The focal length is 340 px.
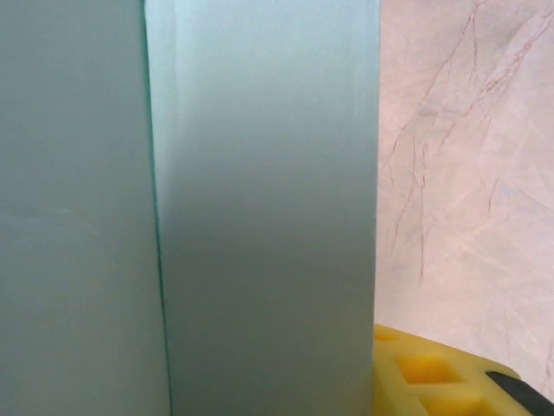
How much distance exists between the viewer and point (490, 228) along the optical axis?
0.176 metres

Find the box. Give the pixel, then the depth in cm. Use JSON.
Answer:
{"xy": [260, 217], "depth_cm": 5.5}

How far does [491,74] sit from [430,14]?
0.176ft

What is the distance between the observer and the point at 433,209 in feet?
0.627

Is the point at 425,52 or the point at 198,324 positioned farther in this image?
the point at 425,52

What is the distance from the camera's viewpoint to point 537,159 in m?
0.169

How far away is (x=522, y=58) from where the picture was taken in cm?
17.7

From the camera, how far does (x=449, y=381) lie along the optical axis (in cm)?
6.2

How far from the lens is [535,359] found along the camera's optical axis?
16.2cm

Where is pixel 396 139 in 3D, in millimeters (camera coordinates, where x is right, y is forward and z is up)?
(75, 206, 42)

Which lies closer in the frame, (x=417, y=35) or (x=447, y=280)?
(x=447, y=280)

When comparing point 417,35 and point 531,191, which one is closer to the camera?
point 531,191

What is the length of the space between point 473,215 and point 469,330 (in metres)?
0.061

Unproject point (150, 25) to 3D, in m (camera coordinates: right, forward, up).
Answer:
(-0.018, 0.050, 0.027)

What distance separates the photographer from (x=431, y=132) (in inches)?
7.72

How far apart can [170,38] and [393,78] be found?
192mm

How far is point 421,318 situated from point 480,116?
4.55 inches

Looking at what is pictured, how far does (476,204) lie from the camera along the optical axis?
0.593ft
